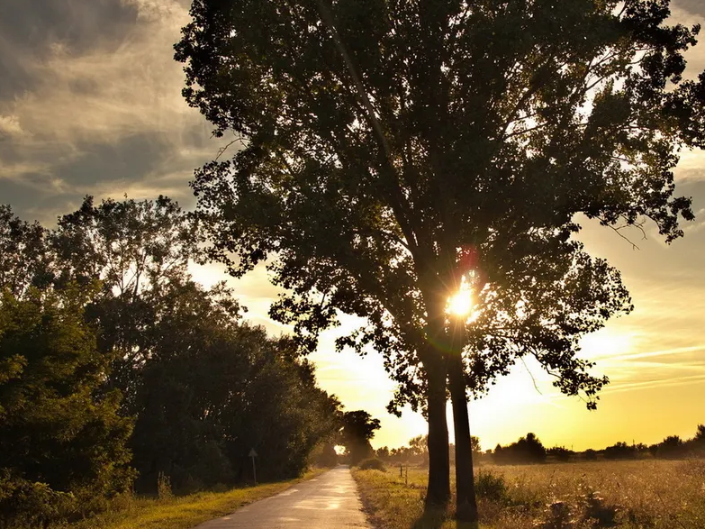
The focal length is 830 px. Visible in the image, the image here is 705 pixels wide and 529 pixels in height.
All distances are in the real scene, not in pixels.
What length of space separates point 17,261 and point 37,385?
34.9m

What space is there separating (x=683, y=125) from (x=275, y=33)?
10.3m

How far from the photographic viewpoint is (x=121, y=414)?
44521 millimetres

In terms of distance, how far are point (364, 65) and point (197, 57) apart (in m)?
5.43

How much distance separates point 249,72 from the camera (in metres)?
21.1

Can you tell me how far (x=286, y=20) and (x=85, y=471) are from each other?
1345 cm

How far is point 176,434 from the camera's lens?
49259mm

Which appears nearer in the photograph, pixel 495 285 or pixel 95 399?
pixel 495 285

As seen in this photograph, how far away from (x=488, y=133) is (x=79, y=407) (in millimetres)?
13485

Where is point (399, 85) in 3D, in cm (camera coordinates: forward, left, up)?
(1947, -112, 425)

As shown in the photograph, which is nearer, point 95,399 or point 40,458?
point 40,458

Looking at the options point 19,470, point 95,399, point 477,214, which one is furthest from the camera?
point 95,399

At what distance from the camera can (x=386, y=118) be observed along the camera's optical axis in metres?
20.0

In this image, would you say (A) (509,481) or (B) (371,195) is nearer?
(B) (371,195)

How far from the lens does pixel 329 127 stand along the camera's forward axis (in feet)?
63.3

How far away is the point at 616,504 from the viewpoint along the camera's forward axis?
2398 centimetres

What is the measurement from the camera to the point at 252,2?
19.6 metres

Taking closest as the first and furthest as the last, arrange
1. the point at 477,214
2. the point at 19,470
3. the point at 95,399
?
the point at 477,214 → the point at 19,470 → the point at 95,399

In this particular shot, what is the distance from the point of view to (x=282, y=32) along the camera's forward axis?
19445 millimetres

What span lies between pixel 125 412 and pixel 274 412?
64.8 feet

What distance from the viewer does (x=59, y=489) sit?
23.1 m

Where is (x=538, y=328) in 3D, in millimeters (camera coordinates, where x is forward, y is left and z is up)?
(20808, -4713, -1604)

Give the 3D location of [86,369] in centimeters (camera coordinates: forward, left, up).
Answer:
(2622, 810, -317)
